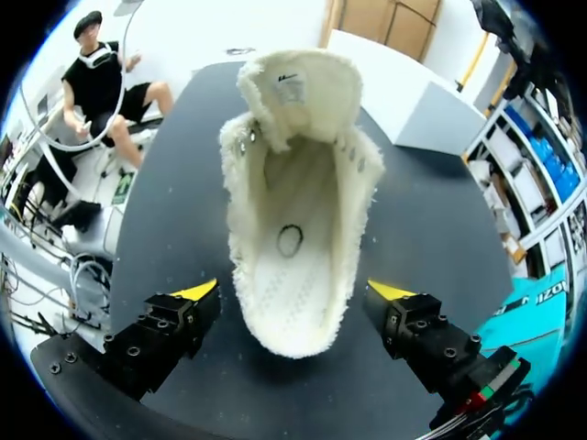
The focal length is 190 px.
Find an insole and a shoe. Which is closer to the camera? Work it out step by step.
Insole: at (292, 289), depth ≈ 14.3 cm
Shoe: at (303, 170), depth ≈ 21.0 cm
Depths: 14.3 < 21.0
Answer: insole
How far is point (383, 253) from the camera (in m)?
0.18
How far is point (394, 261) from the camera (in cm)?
18.2
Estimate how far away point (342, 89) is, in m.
0.11
